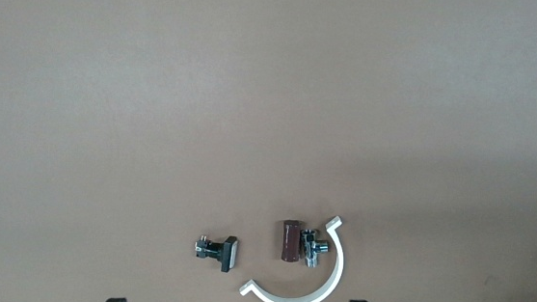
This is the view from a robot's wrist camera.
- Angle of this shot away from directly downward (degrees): 5
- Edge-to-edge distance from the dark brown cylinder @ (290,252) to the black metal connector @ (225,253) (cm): 7.1
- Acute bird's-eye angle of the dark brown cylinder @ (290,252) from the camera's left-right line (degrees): 90
